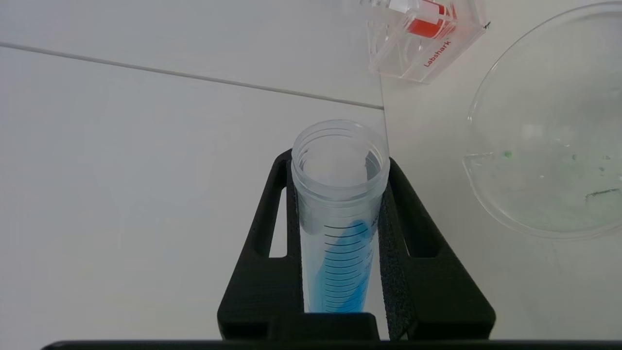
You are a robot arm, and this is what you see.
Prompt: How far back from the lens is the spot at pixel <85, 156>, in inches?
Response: The camera is 12.4 in from the spot at pixel <85, 156>.

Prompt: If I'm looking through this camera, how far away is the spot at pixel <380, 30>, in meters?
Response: Approximately 0.313 m.

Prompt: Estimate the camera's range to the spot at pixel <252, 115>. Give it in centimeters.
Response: Close to 38.6 cm.

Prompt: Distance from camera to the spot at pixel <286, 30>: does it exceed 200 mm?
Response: yes

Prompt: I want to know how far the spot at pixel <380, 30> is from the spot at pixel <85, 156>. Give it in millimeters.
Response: 324 mm

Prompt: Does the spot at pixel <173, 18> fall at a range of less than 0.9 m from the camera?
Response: yes

